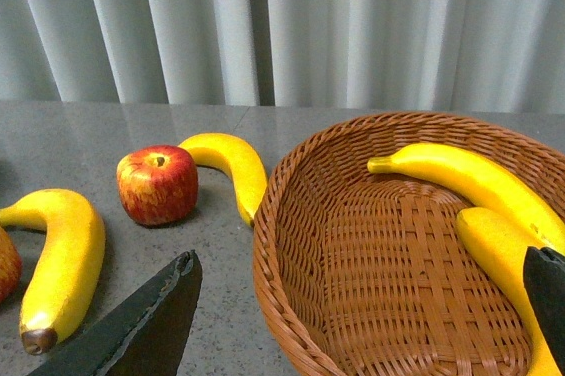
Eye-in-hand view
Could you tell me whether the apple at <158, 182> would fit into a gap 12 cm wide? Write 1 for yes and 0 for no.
1

